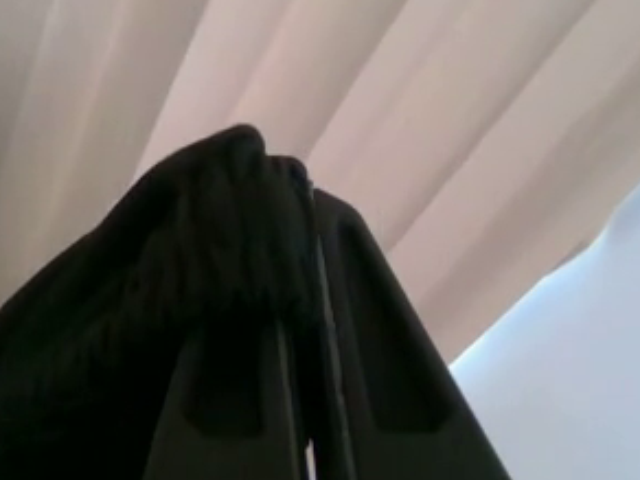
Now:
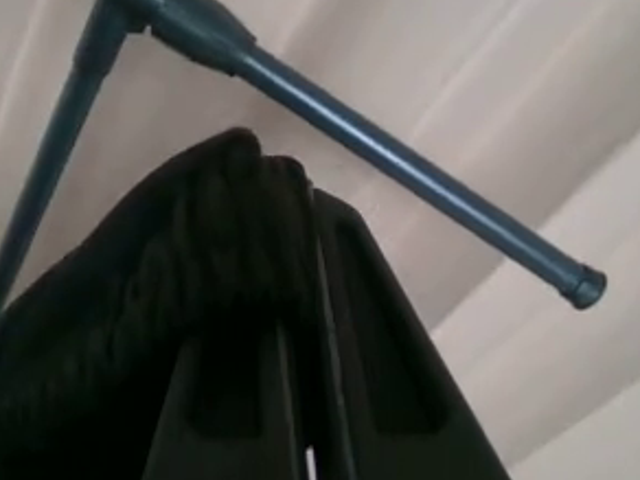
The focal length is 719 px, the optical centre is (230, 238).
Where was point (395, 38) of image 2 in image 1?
out of view
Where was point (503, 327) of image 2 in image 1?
[244, 56]
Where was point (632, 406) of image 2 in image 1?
[372, 103]
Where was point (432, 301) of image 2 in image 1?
[177, 45]
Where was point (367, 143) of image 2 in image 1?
out of view
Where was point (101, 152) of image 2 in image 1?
out of view
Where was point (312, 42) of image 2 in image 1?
out of view
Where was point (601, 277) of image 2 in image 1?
out of view
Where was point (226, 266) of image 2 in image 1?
on the gripper
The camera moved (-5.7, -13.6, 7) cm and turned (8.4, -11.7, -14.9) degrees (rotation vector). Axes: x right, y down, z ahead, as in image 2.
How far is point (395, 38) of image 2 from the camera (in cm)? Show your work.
Same point in image 1: out of view, so can't triangulate
Estimated depth ≈ 55.4 cm
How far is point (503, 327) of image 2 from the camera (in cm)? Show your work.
Same point in image 1: (244, 56)
Lens distortion: small
Corrected for the turn = (244, 56) rotated by (-8.4, 11.7, 14.9) degrees = (423, 189)
Disparity in y = 189 - 327 = -138 px
Pixels from centre = 189 - 238 = -49 px
Depth = (focal length * move down - pixels from centre * move ahead) / disparity = (719 * (-13.6) - (-49) * 7) / (-138) = (-9778.4 - (-343)) / (-138) = -9435.4 / (-138) = 68.4 cm
